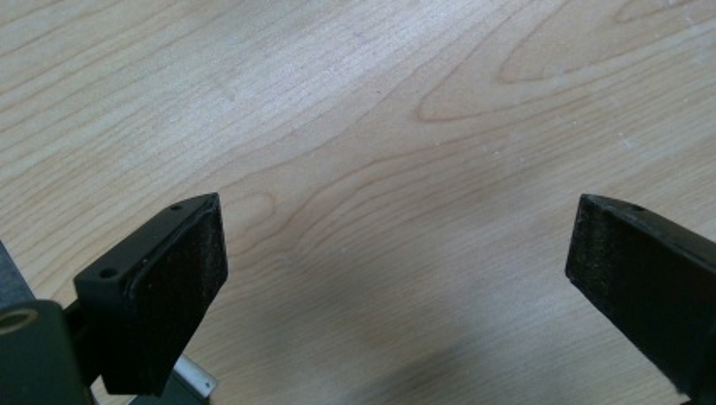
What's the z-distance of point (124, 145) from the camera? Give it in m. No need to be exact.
Roughly 0.12 m from the viewpoint.
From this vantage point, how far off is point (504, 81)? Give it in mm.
It's 116 mm away.
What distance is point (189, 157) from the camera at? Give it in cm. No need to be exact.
12 cm.
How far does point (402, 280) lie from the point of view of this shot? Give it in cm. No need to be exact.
13 cm or so.
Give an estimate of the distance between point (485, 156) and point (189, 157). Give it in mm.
Estimated: 98 mm.
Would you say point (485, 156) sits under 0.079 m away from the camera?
No.
